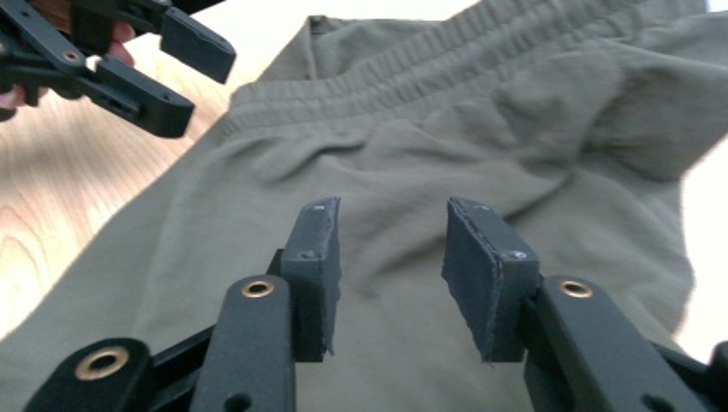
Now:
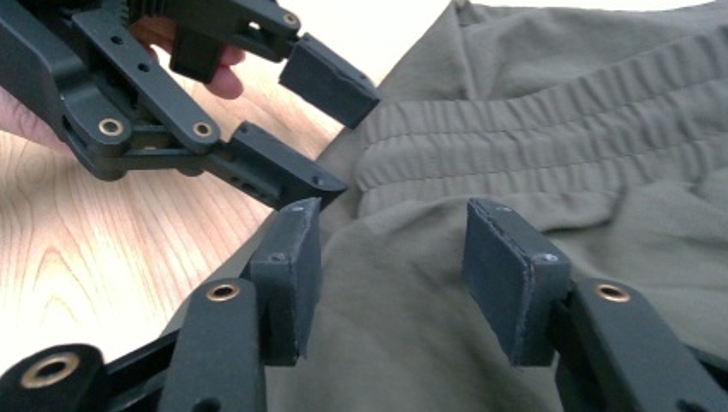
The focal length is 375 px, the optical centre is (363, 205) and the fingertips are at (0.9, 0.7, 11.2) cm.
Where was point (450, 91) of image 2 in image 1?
[301, 78]
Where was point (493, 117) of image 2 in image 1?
[326, 89]
